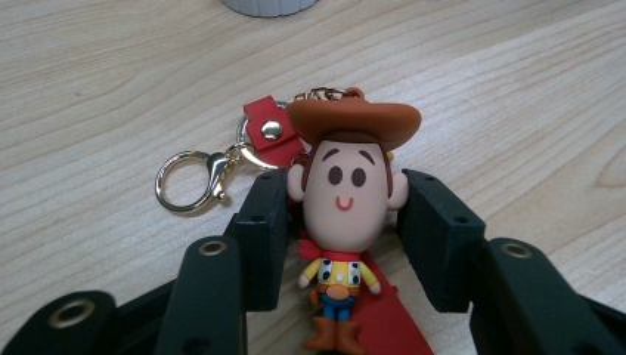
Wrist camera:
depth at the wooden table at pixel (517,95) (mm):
133
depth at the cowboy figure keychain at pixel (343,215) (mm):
78
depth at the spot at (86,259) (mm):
106
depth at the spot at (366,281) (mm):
79
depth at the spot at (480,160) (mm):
121
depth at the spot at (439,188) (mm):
81
